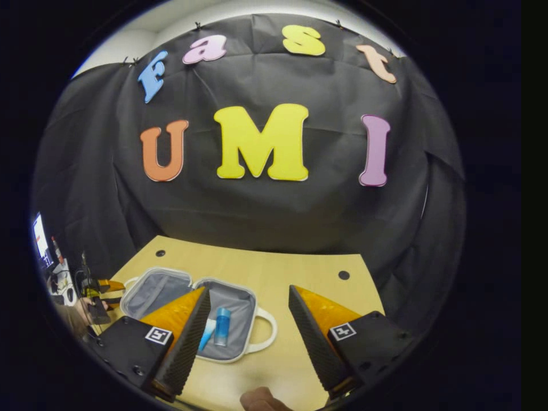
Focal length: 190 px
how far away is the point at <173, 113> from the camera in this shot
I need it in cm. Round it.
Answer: 67 cm.
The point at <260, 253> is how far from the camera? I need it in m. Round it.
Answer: 0.78 m.
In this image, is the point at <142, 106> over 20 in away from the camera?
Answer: Yes.
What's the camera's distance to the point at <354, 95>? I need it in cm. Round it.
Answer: 56 cm.
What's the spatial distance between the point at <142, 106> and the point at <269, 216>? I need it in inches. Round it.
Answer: 36 in.
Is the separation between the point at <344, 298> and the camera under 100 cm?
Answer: Yes.
